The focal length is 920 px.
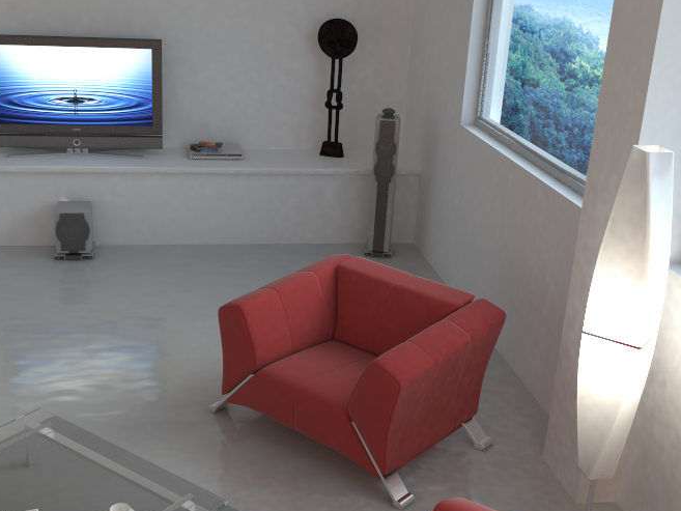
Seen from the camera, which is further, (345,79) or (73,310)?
(345,79)

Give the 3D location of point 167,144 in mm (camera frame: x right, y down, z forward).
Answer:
(-1457, -932, 7699)

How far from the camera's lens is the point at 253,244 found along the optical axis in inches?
295

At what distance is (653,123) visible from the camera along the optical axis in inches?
147

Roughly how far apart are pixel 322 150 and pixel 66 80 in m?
2.14

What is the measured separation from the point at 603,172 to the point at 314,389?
1657mm

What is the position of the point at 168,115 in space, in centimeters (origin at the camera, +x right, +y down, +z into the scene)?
(-143, -116, 762)

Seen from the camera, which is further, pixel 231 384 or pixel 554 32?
pixel 554 32

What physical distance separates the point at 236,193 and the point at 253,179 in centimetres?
17

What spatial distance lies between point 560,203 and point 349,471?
180cm

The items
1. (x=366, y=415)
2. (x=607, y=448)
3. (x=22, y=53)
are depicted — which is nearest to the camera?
(x=607, y=448)

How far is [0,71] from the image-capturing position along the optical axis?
276 inches

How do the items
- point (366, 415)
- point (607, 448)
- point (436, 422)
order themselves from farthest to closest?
point (436, 422)
point (366, 415)
point (607, 448)

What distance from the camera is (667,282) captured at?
3916 mm

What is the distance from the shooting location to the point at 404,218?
7.68 m

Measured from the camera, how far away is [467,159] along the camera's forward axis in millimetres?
6389

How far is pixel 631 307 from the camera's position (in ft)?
11.3

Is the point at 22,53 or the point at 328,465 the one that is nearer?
the point at 328,465

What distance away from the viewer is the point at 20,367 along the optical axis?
207 inches

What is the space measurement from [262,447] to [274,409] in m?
0.23

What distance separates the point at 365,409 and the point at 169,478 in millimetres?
923

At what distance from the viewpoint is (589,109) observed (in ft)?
16.0

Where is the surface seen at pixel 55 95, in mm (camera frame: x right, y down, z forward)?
(-2236, -1252, 7160)
